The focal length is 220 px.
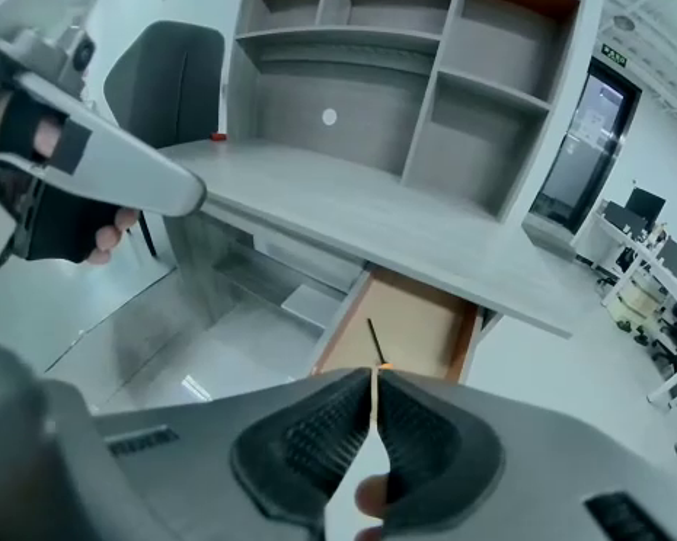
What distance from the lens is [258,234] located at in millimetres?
392

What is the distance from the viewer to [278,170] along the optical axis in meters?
0.448

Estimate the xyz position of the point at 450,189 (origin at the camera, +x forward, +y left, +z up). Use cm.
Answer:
(53.3, -30.6, 22.8)

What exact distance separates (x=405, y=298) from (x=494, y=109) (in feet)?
1.703

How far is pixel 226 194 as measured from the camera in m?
0.324

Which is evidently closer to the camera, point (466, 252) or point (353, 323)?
point (466, 252)

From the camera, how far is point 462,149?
1.535 feet

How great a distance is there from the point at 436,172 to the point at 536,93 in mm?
338

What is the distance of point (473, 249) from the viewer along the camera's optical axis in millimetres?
288

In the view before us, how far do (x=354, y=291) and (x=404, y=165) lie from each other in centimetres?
44.6

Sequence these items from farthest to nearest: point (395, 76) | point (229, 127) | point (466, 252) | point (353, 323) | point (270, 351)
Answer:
1. point (270, 351)
2. point (229, 127)
3. point (395, 76)
4. point (353, 323)
5. point (466, 252)

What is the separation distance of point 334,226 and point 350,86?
20.83 inches

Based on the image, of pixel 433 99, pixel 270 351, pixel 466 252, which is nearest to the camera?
pixel 466 252

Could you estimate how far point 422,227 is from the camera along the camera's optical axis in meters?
0.321

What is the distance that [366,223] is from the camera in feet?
0.993

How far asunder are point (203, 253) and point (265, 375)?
51.8 centimetres

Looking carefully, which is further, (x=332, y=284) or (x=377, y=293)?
(x=332, y=284)

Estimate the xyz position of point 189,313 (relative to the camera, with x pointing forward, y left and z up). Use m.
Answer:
(0.863, 0.633, -0.180)

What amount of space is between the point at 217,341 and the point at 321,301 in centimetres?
53.6

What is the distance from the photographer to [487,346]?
0.929m

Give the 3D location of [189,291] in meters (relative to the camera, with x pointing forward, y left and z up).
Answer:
(0.791, 0.575, -0.081)

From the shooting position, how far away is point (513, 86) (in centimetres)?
32.1

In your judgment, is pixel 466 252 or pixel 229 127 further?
pixel 229 127
